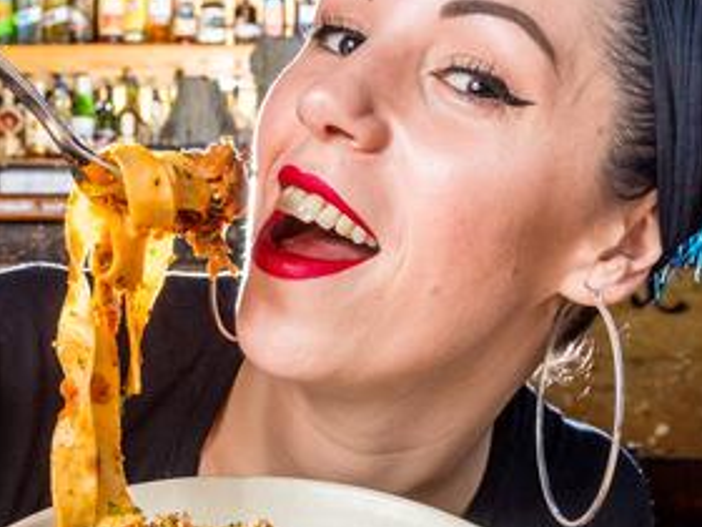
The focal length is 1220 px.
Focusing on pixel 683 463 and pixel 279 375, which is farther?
pixel 683 463

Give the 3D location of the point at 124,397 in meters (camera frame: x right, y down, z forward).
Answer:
(-0.26, 0.15, 1.39)

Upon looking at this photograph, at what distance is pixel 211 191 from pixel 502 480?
619 mm

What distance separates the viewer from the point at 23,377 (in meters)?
1.46

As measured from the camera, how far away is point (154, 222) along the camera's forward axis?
1170 millimetres

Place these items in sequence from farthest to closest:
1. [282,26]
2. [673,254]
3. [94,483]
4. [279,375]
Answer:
[282,26]
[673,254]
[279,375]
[94,483]

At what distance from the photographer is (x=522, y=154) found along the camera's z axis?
129 centimetres

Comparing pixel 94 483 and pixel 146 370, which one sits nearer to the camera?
pixel 94 483

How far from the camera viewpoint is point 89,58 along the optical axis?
532 cm

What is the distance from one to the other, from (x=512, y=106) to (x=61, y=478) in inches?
23.7

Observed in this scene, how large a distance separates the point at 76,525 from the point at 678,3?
814 millimetres

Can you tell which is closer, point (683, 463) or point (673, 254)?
point (673, 254)

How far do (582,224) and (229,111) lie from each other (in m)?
4.03

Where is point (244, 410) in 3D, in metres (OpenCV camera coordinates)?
(-0.13, 0.18, 1.51)

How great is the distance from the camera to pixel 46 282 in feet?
5.12

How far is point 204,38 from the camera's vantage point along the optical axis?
5.41 metres

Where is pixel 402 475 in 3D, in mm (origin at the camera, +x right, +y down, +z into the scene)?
(64, 266, 1517)

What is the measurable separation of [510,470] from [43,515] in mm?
755

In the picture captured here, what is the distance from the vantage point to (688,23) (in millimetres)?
1315

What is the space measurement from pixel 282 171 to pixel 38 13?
14.6ft

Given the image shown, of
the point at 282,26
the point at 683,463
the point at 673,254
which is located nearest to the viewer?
the point at 673,254

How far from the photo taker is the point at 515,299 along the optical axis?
138 cm

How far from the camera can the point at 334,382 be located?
1.30 metres
